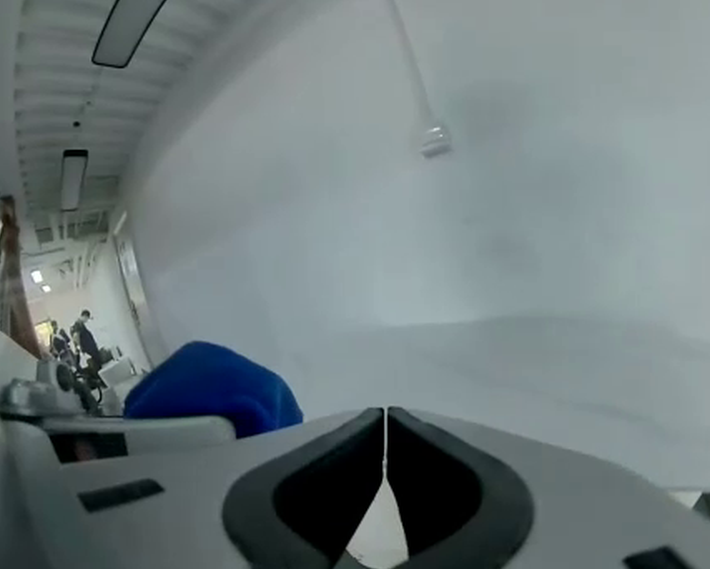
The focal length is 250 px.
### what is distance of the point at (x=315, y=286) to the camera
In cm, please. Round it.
104

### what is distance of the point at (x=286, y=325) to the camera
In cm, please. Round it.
119

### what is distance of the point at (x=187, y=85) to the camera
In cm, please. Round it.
127

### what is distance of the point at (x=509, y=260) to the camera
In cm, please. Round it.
65

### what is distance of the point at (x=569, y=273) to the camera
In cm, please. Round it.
56

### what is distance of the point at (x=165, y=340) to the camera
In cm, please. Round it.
233

